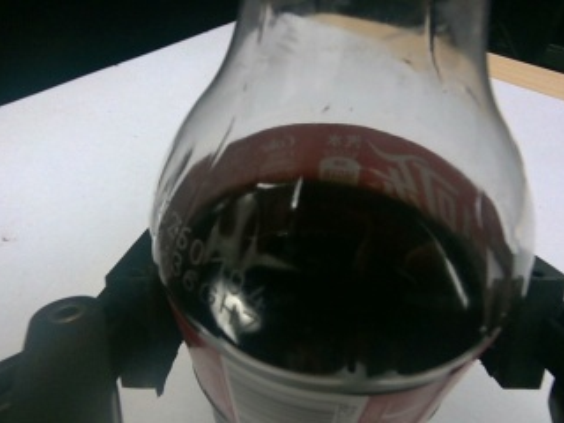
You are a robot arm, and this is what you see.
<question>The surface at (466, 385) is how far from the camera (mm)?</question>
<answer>Around 177 millimetres.</answer>
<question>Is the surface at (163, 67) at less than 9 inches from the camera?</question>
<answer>No.</answer>
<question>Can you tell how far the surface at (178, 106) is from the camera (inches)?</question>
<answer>14.6 inches or so.</answer>
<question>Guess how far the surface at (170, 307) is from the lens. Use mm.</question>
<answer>About 78 millimetres from the camera.</answer>
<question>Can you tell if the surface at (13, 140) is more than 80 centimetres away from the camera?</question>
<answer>No.</answer>
